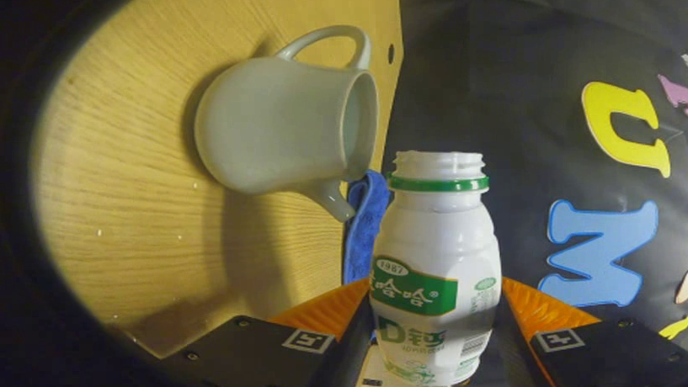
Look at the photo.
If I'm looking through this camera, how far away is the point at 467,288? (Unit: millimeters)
85 millimeters
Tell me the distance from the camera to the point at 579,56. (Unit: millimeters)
324 millimeters
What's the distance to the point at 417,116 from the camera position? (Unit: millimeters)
538 millimeters
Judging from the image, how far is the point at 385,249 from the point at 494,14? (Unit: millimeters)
711 millimeters
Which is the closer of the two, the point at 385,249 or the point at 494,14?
The point at 385,249
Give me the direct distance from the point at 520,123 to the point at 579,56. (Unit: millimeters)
326 millimeters
